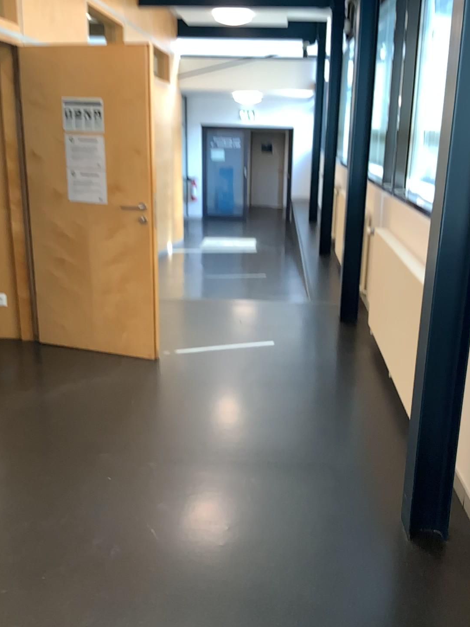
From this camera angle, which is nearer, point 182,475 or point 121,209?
point 182,475

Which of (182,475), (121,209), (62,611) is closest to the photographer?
(62,611)

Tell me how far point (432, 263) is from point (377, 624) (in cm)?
124

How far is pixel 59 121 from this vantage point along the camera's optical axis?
4646 millimetres

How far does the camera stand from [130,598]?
2337mm

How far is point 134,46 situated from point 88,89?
0.40 metres

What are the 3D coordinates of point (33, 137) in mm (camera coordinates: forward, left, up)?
(4743, 1351, 1178)

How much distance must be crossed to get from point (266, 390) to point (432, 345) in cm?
181

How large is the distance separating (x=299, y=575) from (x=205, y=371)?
219 cm

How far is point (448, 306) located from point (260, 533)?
1153 mm

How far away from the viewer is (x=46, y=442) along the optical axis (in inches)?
138

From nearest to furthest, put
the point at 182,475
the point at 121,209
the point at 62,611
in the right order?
1. the point at 62,611
2. the point at 182,475
3. the point at 121,209

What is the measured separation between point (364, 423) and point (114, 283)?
200 centimetres

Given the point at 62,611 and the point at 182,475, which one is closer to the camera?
the point at 62,611

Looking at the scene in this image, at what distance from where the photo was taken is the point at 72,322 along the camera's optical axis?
5.00 m

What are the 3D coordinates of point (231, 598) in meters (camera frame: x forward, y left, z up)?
(2.35, 0.01, -0.98)

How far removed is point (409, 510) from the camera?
273cm

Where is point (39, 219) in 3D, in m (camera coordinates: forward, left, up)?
(4.88, 1.35, 0.65)

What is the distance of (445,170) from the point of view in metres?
2.42

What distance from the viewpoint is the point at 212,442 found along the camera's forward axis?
3.52 meters

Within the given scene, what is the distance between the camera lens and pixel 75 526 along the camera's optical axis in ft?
9.05

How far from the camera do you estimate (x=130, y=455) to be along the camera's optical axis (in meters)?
3.37
